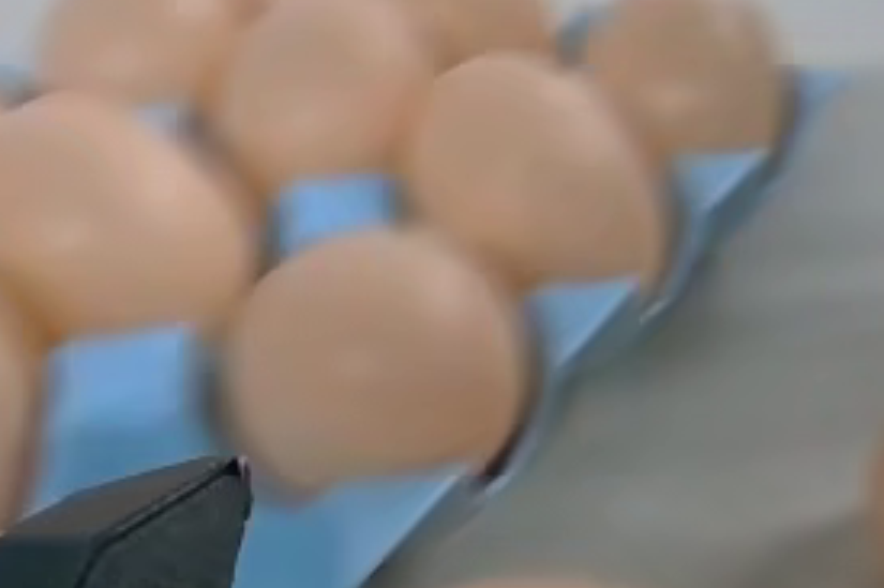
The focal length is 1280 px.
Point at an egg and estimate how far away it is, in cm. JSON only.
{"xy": [377, 358], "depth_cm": 16.6}
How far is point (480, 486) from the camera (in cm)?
17.1
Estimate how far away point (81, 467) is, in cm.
16.3
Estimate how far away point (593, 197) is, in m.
0.20
